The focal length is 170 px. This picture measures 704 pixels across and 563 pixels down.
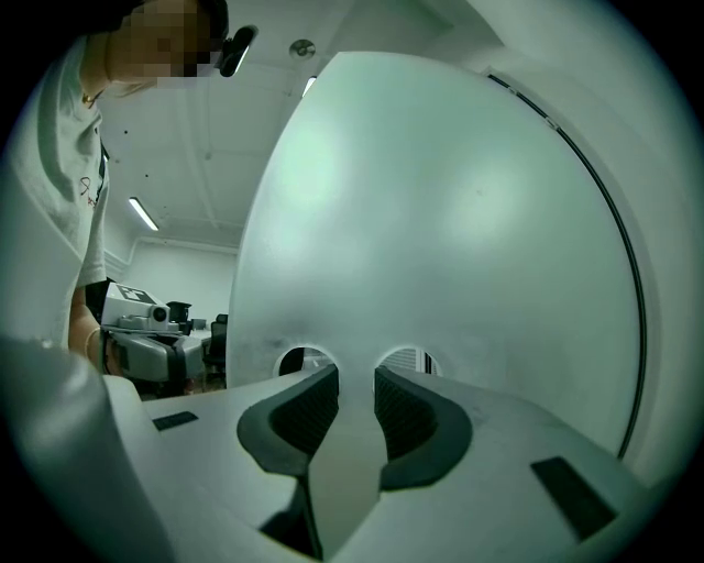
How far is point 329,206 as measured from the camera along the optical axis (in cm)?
13.4

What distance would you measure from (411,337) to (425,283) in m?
0.043

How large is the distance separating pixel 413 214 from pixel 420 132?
0.355 ft

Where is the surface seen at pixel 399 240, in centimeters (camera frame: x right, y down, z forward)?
(3.8, -3.4, 13.0)

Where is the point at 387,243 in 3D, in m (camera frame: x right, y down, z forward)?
(0.027, -0.031, 0.130)

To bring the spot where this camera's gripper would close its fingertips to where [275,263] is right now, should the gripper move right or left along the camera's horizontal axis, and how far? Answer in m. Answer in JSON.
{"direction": "left", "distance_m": 0.055}

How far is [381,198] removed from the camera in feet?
0.441

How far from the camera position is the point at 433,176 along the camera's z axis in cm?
13.6

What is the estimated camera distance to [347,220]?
133 millimetres

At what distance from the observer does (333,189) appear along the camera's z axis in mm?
135

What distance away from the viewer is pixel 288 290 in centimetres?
12.3

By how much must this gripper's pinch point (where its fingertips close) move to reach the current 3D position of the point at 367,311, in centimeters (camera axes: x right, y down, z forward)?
(1.8, -3.1, 1.6)

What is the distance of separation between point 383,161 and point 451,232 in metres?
0.093

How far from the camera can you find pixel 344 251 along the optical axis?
129 mm

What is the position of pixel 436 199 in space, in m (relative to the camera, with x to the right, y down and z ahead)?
(0.075, -0.075, 0.134)

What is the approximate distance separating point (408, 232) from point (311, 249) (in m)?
0.080

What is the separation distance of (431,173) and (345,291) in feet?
0.460

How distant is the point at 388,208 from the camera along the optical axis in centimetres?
13.4

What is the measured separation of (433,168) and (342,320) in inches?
6.53

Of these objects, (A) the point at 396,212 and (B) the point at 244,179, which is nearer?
(A) the point at 396,212

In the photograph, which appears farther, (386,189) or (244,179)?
(244,179)

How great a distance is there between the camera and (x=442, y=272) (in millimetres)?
126

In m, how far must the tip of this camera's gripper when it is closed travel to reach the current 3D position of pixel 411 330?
0.055

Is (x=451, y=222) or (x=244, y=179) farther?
(x=244, y=179)
